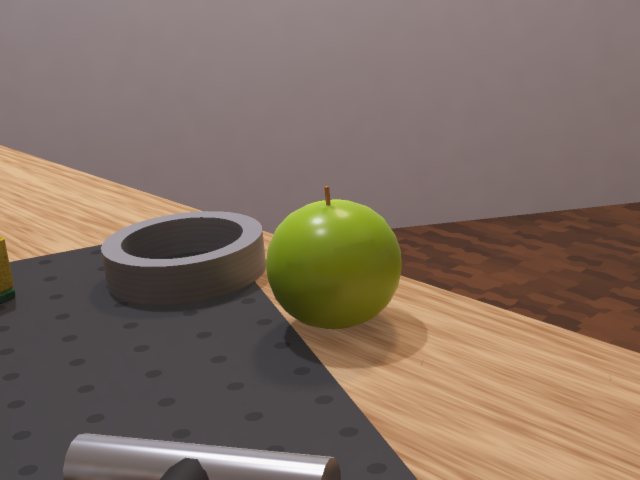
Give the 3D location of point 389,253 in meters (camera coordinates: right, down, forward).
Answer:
(0.036, 0.007, 0.594)

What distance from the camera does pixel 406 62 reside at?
310.7 cm

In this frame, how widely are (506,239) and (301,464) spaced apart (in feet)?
8.88

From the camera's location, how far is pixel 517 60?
312.5cm

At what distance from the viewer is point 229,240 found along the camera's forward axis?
29.18 inches

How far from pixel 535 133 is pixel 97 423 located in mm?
2776

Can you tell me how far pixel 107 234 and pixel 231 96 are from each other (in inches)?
91.87

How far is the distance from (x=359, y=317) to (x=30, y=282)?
244 mm

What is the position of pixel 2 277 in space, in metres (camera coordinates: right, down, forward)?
(-0.193, 0.023, 0.695)

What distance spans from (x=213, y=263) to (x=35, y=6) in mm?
2503

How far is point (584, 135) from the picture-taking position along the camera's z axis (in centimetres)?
320.8

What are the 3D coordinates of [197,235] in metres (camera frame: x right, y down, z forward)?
(-0.080, -0.003, 0.750)

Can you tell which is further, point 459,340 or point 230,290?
point 230,290

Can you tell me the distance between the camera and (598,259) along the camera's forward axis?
9.501ft

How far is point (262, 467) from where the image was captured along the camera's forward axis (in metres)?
0.44

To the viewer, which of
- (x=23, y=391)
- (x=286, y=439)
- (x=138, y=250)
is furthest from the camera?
(x=138, y=250)

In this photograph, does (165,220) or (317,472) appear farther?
(165,220)

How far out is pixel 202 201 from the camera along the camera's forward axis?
3199 mm

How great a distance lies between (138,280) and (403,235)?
8.362ft

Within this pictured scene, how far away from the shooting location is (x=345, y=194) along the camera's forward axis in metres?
3.22

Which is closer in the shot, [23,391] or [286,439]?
[286,439]

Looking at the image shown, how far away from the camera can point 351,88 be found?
10.240 ft

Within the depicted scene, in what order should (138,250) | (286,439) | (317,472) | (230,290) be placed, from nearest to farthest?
(317,472)
(286,439)
(230,290)
(138,250)
